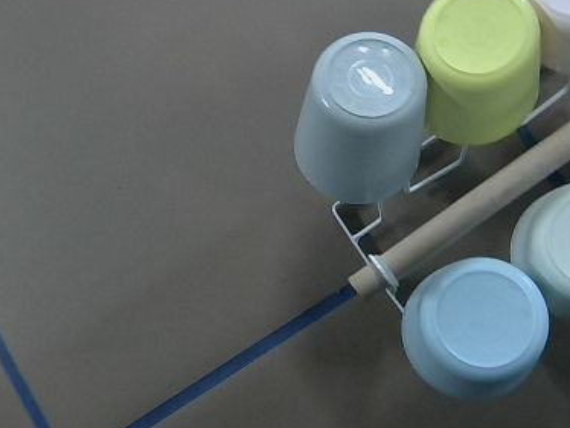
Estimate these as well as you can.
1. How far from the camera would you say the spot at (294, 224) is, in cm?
50.5
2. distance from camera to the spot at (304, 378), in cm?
49.1
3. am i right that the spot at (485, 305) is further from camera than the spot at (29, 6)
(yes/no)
no
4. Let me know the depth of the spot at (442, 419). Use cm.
47.3
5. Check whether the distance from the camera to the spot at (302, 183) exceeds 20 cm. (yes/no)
yes
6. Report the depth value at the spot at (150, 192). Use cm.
52.5
